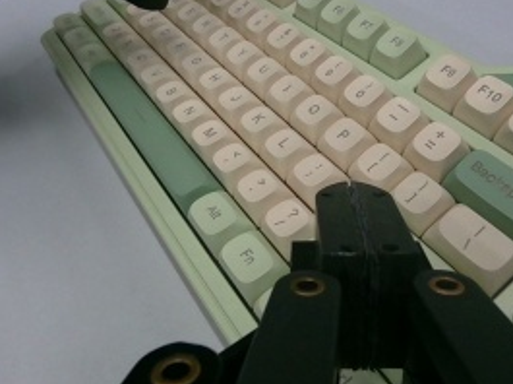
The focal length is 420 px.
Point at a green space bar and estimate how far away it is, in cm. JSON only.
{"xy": [184, 175], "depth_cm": 16.6}
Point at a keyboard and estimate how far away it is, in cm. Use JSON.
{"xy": [260, 94], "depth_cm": 18.9}
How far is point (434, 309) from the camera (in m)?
0.06
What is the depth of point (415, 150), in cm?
14.8
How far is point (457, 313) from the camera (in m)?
0.06
